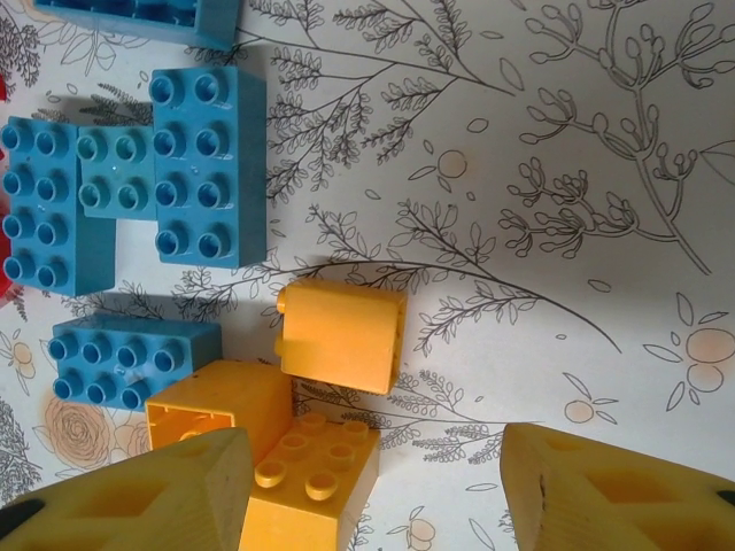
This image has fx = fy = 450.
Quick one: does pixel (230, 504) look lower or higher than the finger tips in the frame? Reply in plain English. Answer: In the frame, pixel (230, 504) appears lower than the finger tips.
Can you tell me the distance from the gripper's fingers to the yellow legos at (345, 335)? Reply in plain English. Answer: That's about 5.4 cm.
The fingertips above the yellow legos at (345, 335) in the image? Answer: No.
